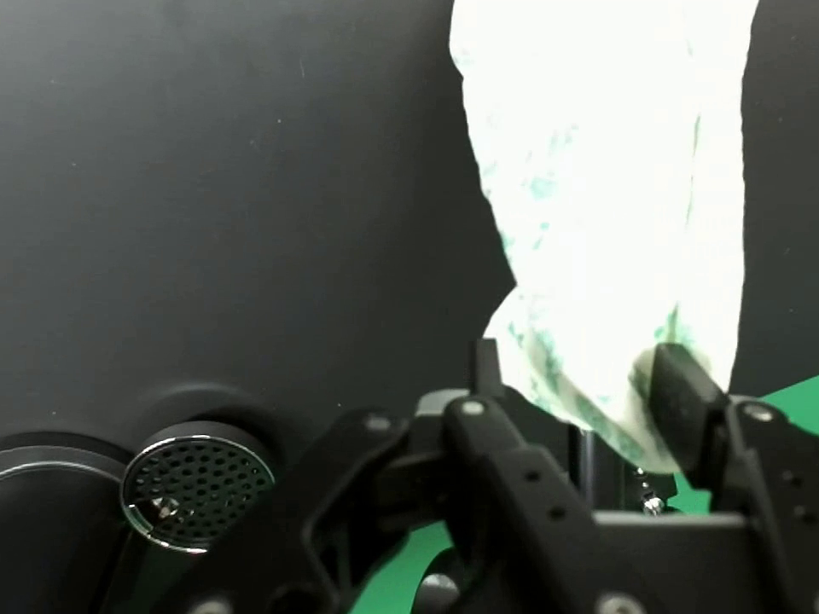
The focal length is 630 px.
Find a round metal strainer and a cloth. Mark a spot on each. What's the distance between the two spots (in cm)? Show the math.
Round metal strainer: at (200, 474), depth ≈ 37.8 cm
Cloth: at (601, 78), depth ≈ 15.2 cm
Offset in the image plane ≈ 24.8 cm
Depth offset = 37.8 - 15.2 = 22.6 cm
Straight-line distance = √(offset in the image plane² + depth offset²) = √(24.8² + 22.6²) = 33.6 cm
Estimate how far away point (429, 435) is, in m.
0.125
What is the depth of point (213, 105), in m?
0.324
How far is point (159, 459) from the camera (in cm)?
36.7
